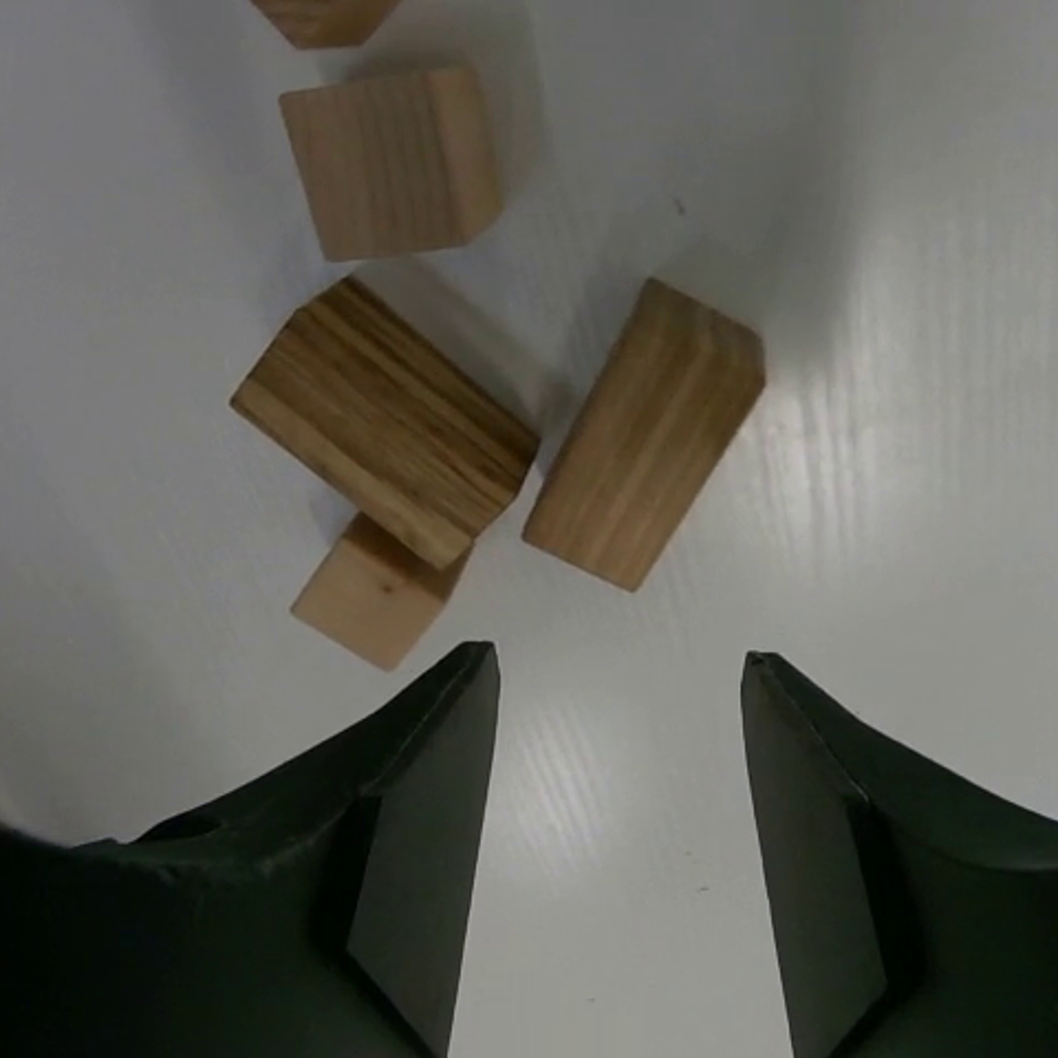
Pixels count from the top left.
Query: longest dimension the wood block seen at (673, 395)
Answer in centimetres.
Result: 6.3 centimetres
